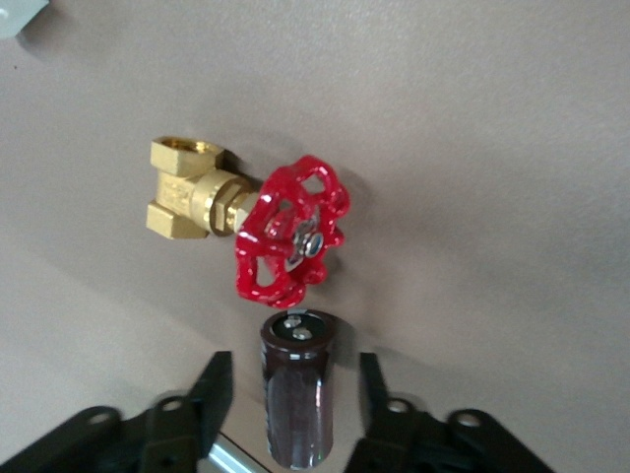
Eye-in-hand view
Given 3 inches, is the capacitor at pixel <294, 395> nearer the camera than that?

no

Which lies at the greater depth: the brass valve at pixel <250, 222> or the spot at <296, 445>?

spot at <296, 445>

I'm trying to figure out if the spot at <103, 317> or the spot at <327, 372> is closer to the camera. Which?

spot at <327, 372>

